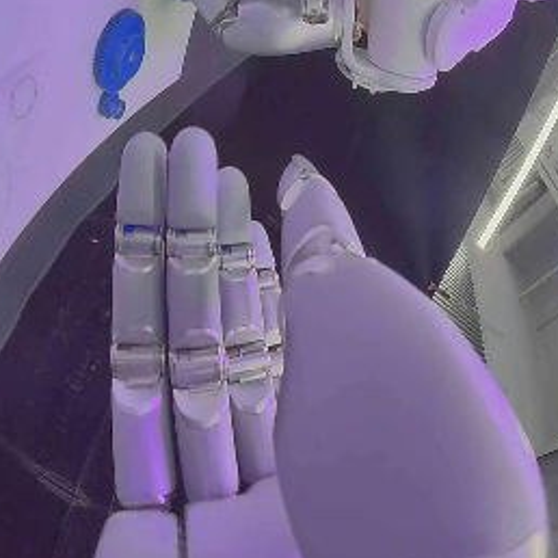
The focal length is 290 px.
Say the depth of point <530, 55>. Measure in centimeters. about 83.7 cm
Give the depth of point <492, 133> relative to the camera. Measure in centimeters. about 99.2 cm
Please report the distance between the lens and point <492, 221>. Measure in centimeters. about 196.5 cm
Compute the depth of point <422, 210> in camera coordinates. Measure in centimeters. about 115.4 cm
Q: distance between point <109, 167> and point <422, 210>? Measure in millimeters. about 1188 mm
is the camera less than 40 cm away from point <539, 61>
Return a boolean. false
